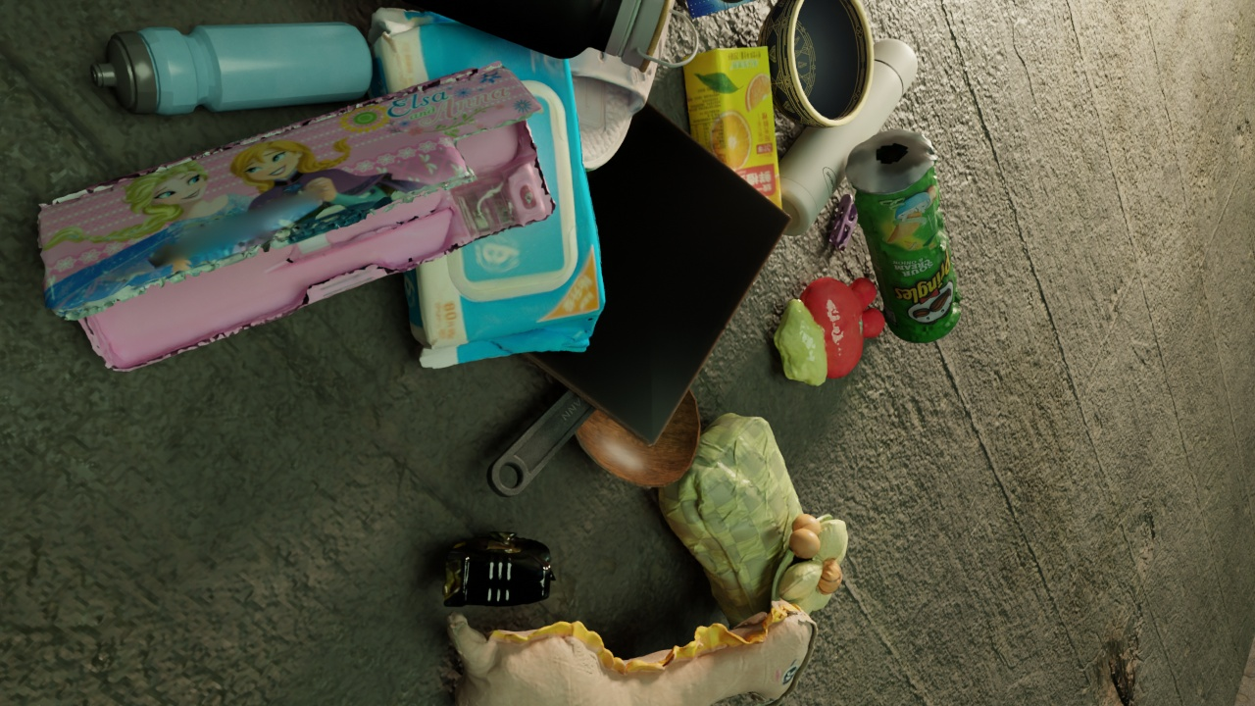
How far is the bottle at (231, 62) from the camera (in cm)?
44.4
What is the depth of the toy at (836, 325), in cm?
79.9
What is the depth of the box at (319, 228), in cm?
41.4
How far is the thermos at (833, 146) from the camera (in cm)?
78.0
